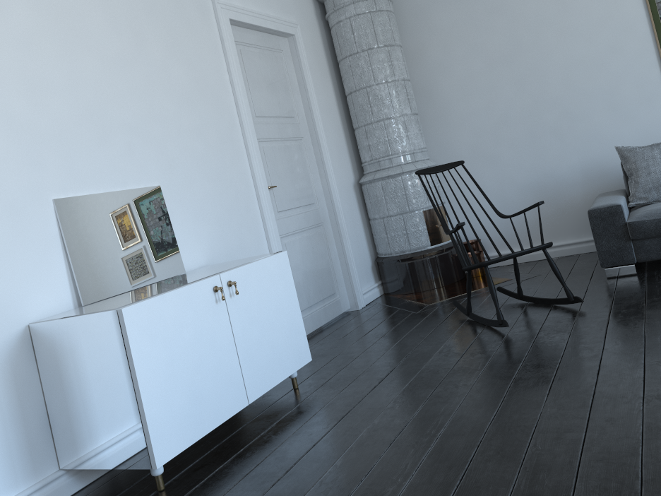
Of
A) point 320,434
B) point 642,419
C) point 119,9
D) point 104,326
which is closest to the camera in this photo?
point 642,419

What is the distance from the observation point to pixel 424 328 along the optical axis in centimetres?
408

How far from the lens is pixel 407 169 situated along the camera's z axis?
5.28 meters

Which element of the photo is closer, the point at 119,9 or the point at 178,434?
the point at 178,434

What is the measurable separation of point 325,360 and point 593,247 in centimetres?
274

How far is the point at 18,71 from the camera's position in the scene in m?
2.75

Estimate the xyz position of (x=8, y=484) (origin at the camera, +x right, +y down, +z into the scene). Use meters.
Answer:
(-1.24, 0.90, 2.51)

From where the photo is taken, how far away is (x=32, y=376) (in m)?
2.65

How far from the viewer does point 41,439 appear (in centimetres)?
265

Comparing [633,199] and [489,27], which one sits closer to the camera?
[633,199]

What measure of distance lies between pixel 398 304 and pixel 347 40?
91.1 inches

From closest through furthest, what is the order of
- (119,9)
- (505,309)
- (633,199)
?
(119,9)
(505,309)
(633,199)

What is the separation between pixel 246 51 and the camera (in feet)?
14.8

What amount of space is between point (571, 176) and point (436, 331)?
88.3 inches

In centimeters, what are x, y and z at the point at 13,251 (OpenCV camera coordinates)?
(-134, 1, 263)

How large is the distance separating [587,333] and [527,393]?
777mm

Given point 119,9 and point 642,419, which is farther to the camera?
point 119,9

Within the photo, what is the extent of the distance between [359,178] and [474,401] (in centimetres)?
333

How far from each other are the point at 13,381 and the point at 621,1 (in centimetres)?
496

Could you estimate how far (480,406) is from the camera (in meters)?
2.60

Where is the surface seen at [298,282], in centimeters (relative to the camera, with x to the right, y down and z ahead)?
(-24, 25, 462)

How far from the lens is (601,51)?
498cm

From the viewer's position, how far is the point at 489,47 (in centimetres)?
538
